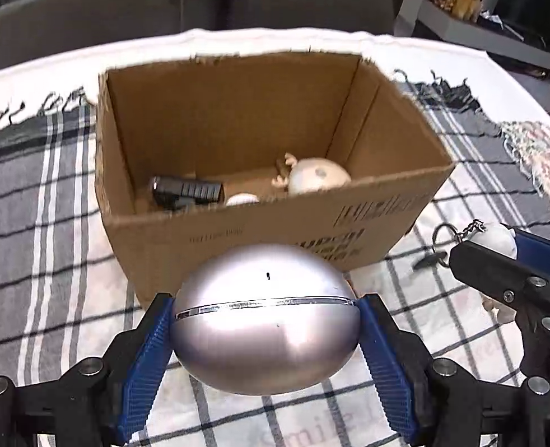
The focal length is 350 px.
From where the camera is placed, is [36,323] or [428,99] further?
[428,99]

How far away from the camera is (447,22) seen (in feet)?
6.648

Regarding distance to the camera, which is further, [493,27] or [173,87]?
[493,27]

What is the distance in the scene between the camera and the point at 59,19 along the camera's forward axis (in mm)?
454

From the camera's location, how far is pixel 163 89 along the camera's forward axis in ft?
0.828

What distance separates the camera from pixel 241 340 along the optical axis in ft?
0.317

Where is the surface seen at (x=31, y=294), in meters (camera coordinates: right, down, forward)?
(-0.231, 0.070, 0.264)

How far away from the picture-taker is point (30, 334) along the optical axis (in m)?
0.244

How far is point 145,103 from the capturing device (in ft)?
0.842

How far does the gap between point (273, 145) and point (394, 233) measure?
0.512 feet

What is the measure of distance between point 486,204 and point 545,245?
34.0cm

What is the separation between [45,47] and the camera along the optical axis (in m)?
0.471

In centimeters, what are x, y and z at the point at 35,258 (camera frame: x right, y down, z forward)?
(-24.0, 3.7, 28.3)

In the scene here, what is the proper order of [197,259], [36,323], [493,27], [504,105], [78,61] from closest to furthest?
[197,259] < [36,323] < [78,61] < [504,105] < [493,27]

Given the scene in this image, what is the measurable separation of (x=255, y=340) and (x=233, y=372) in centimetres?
1.3

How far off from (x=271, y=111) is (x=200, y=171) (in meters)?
0.098

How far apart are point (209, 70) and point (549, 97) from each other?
389.9 cm

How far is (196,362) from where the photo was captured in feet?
0.330

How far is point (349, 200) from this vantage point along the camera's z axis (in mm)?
200

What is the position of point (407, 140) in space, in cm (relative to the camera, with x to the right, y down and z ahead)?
(11.0, -6.8, 26.4)

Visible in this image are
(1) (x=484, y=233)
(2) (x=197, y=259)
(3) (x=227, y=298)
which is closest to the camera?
(3) (x=227, y=298)

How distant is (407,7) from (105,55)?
2934 mm
